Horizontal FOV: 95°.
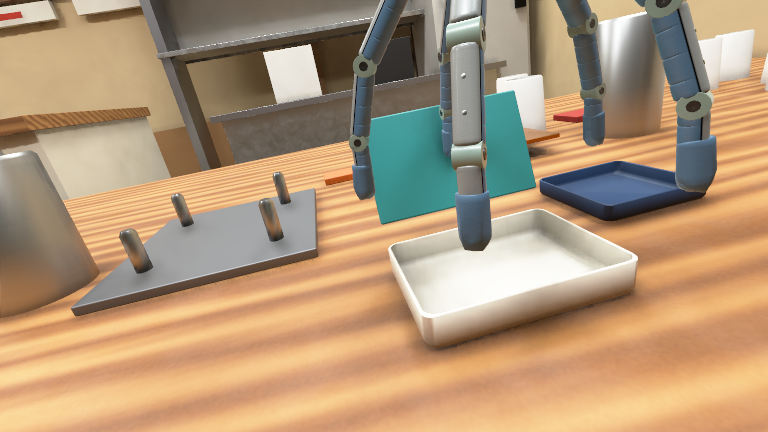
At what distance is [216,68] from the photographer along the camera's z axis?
2.924m

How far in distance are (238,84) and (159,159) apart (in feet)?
3.150

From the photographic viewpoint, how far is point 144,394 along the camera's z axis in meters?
0.245

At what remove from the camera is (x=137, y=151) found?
2194mm

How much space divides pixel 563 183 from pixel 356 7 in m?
2.768

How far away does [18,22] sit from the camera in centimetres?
254.4

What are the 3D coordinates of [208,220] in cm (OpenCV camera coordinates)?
(-28.8, 0.7, 57.7)

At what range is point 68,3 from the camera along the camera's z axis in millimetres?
2610

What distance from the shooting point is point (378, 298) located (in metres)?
0.303

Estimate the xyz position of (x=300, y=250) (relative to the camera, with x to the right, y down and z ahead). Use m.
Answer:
(-0.094, 0.039, 0.397)

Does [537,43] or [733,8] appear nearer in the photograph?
[733,8]

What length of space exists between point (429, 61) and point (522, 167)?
257.6 centimetres

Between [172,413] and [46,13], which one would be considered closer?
[172,413]

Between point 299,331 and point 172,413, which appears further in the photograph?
point 299,331

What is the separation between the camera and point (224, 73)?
116.00 inches

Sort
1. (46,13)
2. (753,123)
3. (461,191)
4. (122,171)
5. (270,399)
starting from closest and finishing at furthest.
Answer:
(461,191), (270,399), (753,123), (122,171), (46,13)

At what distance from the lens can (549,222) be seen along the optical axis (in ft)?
1.107

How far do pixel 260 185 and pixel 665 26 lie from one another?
777 millimetres

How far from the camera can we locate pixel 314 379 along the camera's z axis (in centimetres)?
23.0

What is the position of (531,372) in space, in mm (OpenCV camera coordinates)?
(86, 91, 205)

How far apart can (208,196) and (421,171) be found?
2.107 ft

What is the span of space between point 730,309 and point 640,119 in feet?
1.685

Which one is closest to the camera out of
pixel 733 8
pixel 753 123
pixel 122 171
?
pixel 753 123
